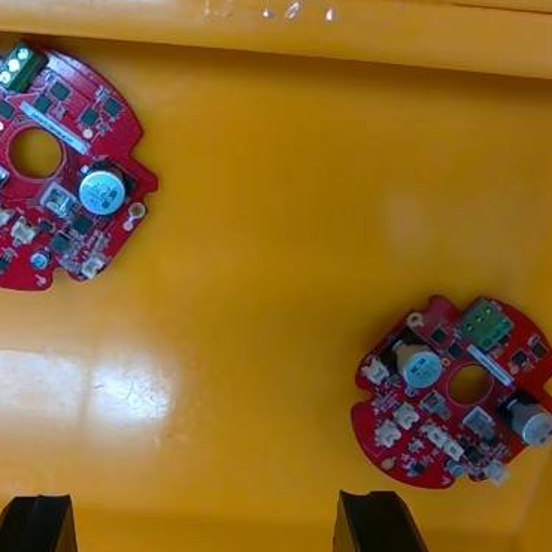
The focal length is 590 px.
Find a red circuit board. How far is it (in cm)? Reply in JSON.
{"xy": [513, 351], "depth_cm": 24.7}
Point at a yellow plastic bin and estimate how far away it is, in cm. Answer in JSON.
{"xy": [361, 52], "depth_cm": 14.6}
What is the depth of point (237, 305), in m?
0.245
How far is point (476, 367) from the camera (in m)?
0.250
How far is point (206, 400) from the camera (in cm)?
26.4
